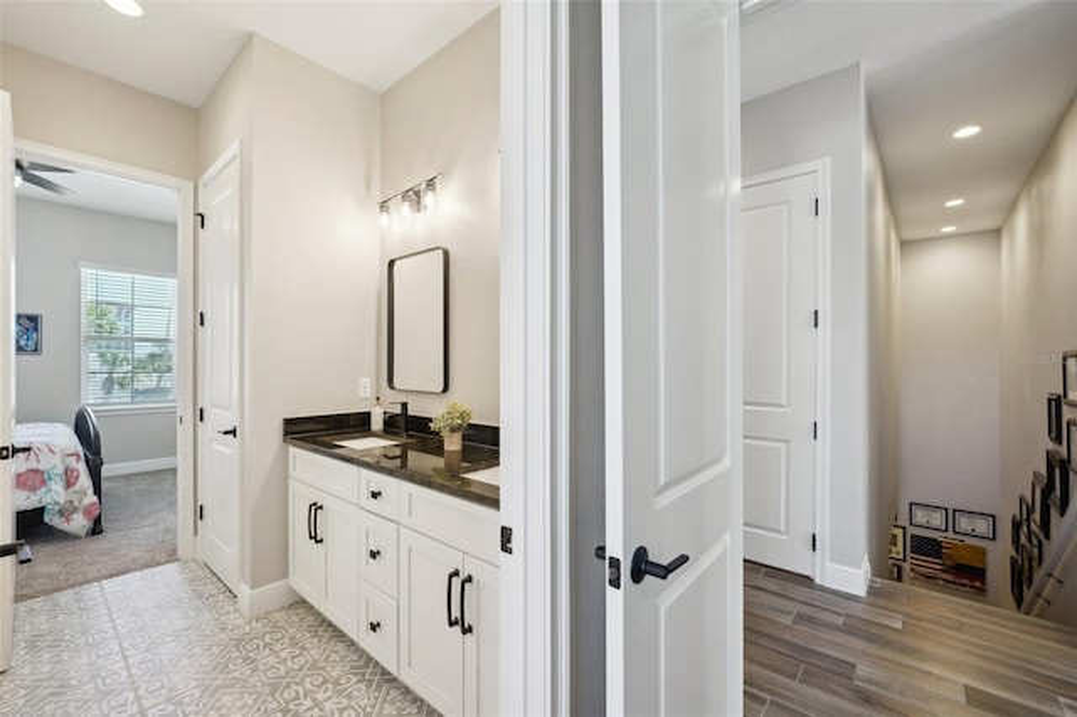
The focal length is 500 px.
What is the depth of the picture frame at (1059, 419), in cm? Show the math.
Endpoints: (1059, 393), (1059, 445)
True size ≈ 33.0 cm
Size in pixels = 445 - 393 = 52 px
Distance = focal length · true size / size in pixels = 500 · 33.0 / 52 = 317.3 cm
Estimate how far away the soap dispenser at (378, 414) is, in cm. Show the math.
Endpoints: (378, 396), (376, 432)
True size ≈ 20.5 cm
Size in pixels = √((378 - 376)² + (432 - 396)²) = 36 px
Distance = focal length · true size / size in pixels = 500 · 20.5 / 36 = 284.7 cm
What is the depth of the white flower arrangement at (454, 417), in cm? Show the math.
Endpoints: (466, 406), (438, 434)
True size ≈ 16.3 cm
Size in pixels = √((466 - 438)² + (434 - 406)²) = 40 px
Distance = focal length · true size / size in pixels = 500 · 16.3 / 40 = 203.8 cm
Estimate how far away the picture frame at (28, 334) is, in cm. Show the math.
Endpoints: (28, 313), (28, 355)
True size ≈ 40.3 cm
Size in pixels = 355 - 313 = 42 px
Distance = focal length · true size / size in pixels = 500 · 40.3 / 42 = 479.8 cm
